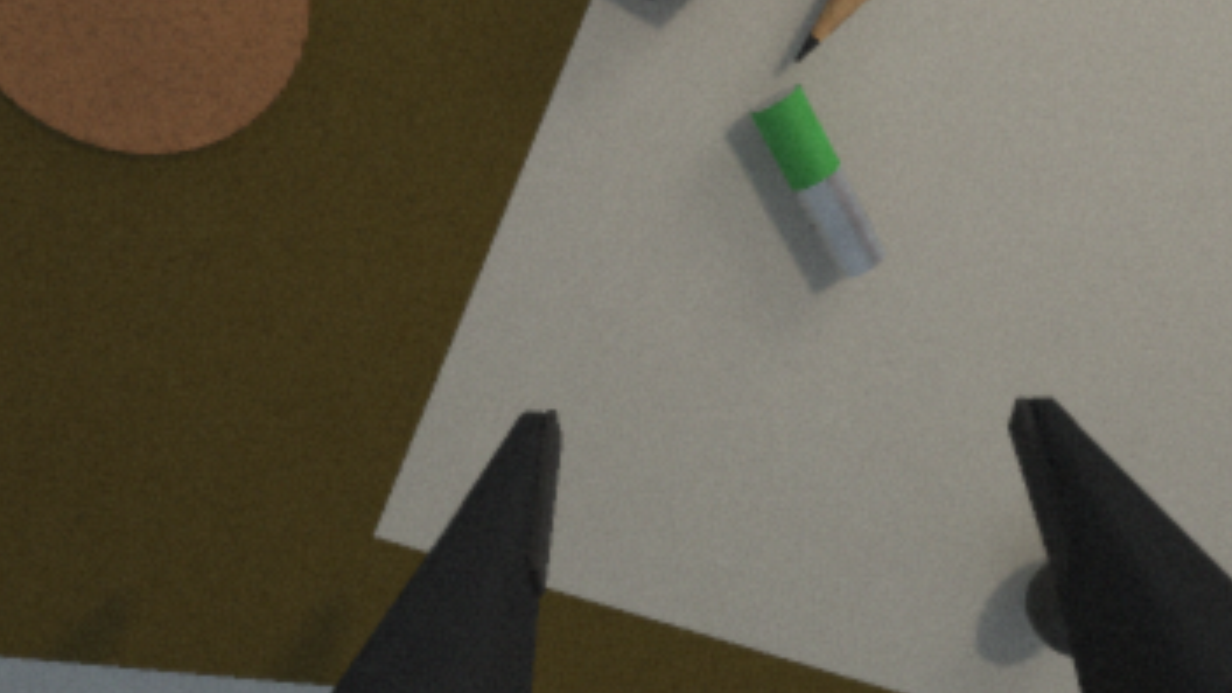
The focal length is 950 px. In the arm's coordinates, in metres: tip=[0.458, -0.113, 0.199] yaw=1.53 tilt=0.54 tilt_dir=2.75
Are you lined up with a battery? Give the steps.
Battery: at (820, 180)
Spot straight below the gripper: (620, 212)
Error right in the picture ≈ 0.064 m
Error up in the picture ≈ 0.010 m
Picture right, in the arm's axes = (cos(yaw), sin(yaw)) = (cos(1.53), sin(1.53)) = (0.041, 0.999)
Picture up, in the arm's axes = (-sin(yaw), cos(yaw)) = (-0.999, 0.041)
Move = error right · picture right + error up · picture up = 0.064 · (0.041, 0.999) + 0.010 · (-0.999, 0.041) = (-0.007, 0.064) m
Goal = tip + move = (0.458, -0.113) + (-0.007, 0.064) = (0.451, -0.049) m
Length of the move = √((-0.007)² + 0.064²) = 0.064 m
Lined up (within 0.02 m)? 0.064 ≥ 0.02, so no
